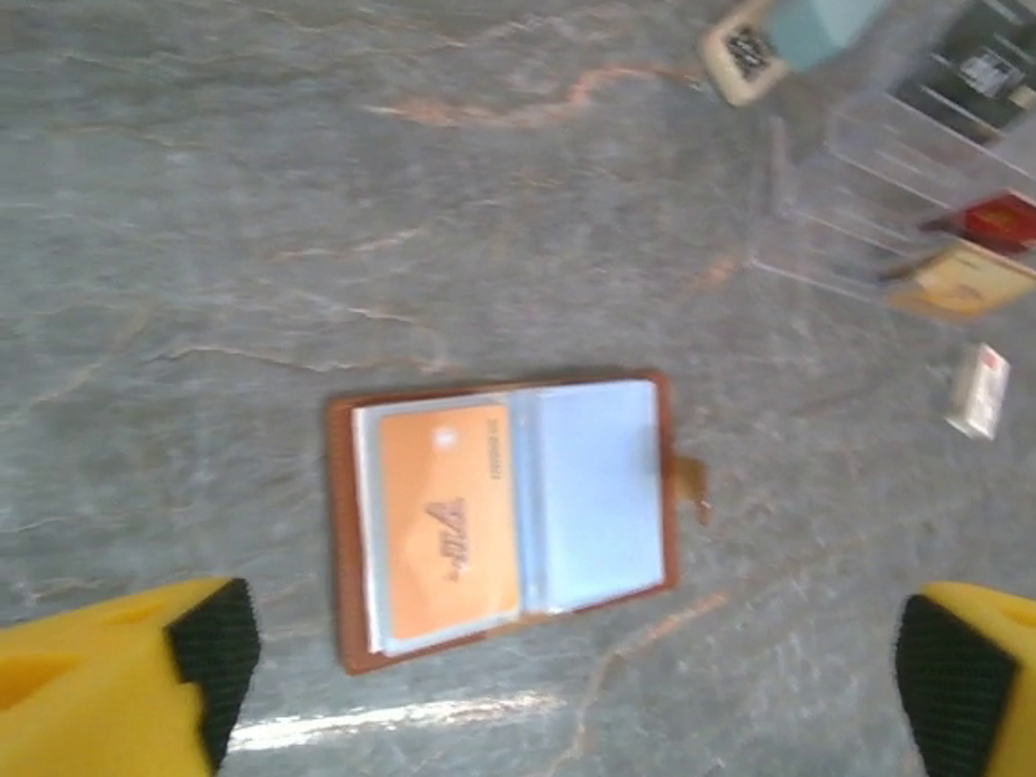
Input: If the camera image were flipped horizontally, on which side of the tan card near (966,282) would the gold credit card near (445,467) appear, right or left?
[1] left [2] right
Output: 2
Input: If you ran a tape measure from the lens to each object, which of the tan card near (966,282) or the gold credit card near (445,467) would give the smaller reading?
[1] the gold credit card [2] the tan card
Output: 1
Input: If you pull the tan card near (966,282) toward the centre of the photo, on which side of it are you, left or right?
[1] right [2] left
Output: 2
